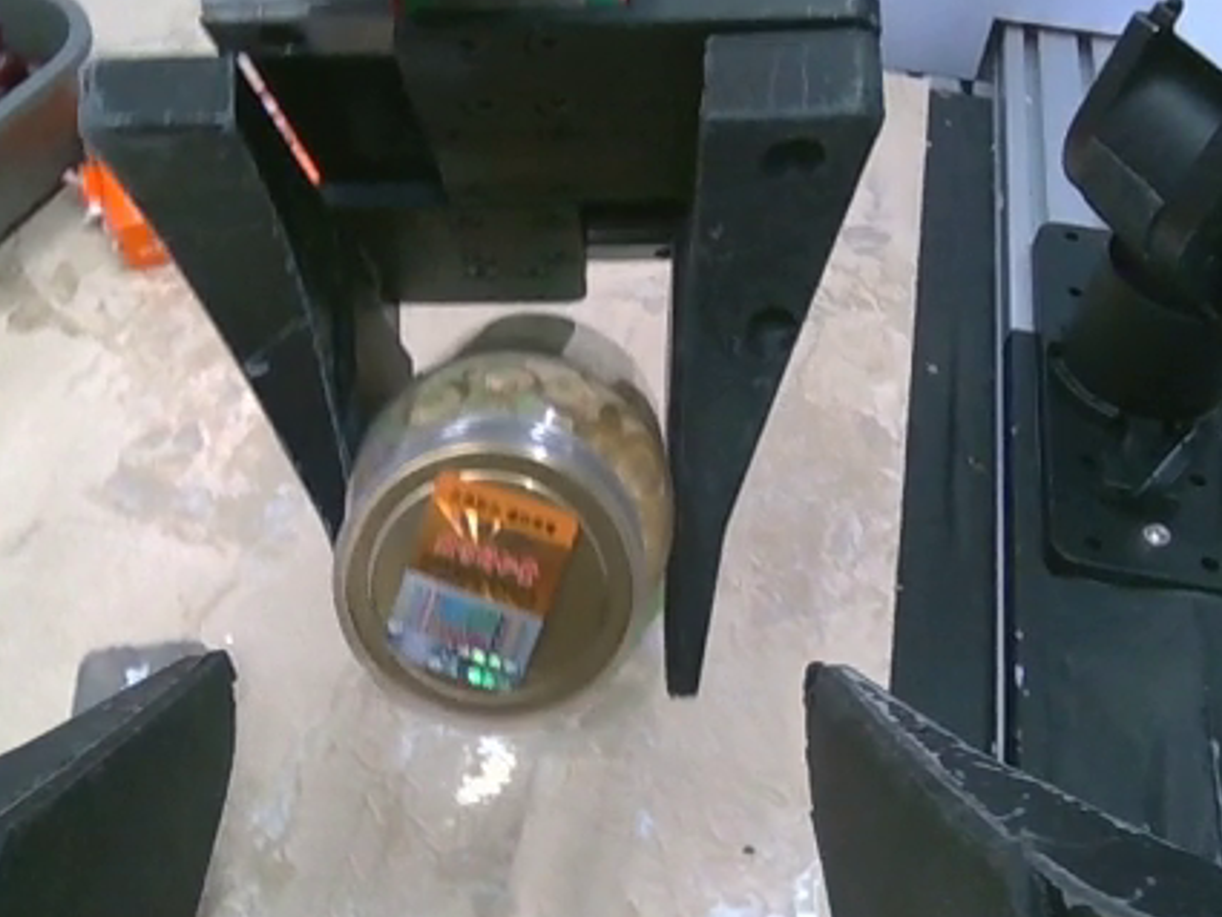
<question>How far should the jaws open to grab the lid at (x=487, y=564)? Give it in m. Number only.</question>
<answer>0.038</answer>
